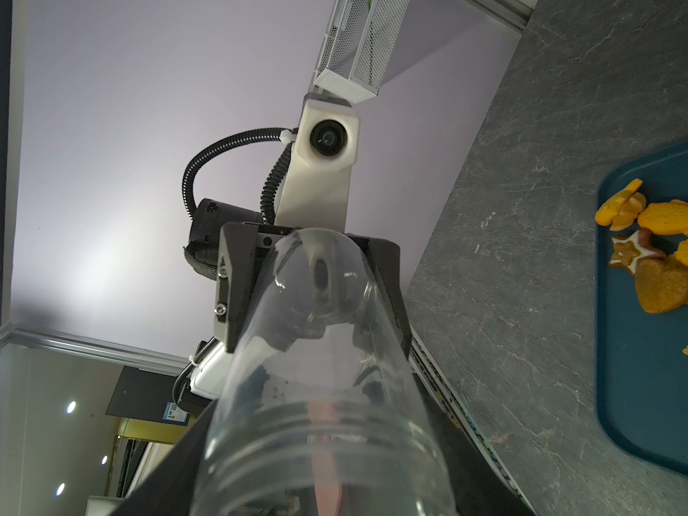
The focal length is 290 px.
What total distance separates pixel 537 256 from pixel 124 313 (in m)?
0.88

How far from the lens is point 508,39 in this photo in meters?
0.65

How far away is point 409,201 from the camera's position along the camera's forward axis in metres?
0.73

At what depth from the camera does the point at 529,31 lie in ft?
1.99

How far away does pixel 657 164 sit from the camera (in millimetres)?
362

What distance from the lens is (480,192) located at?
622 millimetres

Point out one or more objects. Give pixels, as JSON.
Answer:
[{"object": "jar", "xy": [320, 446]}]

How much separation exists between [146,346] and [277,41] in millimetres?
749

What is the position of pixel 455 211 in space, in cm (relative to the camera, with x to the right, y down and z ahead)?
(25.0, -9.9, 68.1)

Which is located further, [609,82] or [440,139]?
[440,139]

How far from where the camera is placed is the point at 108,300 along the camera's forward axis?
66.4 cm

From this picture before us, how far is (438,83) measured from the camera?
65.2 centimetres

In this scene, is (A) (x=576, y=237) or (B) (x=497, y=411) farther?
(B) (x=497, y=411)

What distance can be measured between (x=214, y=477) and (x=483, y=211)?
627mm

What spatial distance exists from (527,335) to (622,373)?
0.378ft

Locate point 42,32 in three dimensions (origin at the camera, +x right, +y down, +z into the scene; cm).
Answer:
(-56.6, -39.3, 48.6)

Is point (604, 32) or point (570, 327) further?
point (604, 32)

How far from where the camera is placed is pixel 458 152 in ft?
2.33
